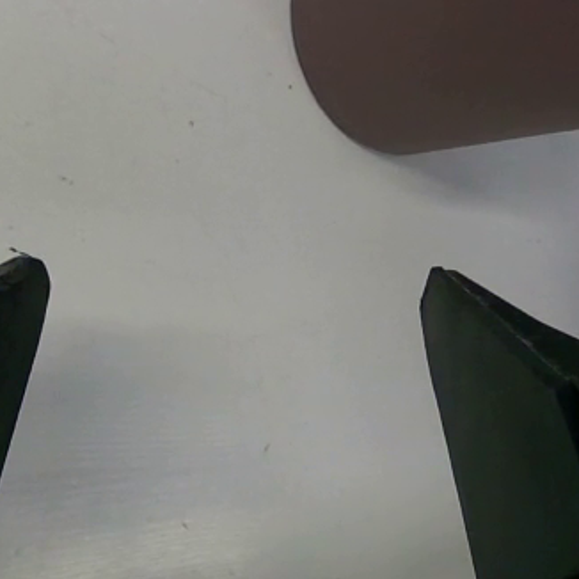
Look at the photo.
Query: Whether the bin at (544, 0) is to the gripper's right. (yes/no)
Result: Yes.
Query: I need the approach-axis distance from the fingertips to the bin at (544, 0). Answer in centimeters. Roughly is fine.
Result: 16
